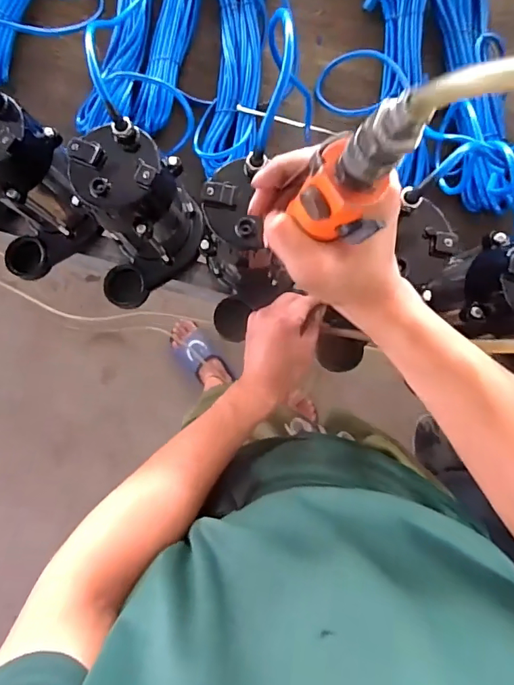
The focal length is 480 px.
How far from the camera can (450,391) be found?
328mm

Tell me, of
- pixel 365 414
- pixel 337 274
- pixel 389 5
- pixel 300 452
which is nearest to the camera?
pixel 337 274

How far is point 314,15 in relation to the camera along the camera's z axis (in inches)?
25.99

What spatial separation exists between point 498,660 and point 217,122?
583 mm

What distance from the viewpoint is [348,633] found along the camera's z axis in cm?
30.6

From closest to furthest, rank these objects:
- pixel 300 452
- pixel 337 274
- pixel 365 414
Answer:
pixel 337 274 → pixel 300 452 → pixel 365 414

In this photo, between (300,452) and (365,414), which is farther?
(365,414)

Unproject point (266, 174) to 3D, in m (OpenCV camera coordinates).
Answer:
(0.005, -0.109, 0.293)

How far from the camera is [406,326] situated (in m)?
0.321

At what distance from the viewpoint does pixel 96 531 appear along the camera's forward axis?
39.8cm

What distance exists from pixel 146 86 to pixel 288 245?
45.7 cm

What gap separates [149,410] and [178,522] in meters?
1.091

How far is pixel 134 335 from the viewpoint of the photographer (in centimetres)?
142.5

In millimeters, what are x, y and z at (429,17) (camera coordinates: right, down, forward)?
(243, -457, 619)

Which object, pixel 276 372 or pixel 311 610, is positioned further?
pixel 276 372

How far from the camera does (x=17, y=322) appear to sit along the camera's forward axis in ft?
4.340

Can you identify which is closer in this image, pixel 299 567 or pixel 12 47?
pixel 299 567

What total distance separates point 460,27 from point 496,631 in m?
0.679

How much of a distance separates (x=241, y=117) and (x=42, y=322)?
3.138 feet

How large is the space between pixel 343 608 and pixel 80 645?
0.174m

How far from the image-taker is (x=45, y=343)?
4.411 ft

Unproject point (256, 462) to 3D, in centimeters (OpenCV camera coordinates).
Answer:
(-0.3, 11.1, 50.0)

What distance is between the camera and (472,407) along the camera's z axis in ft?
1.072
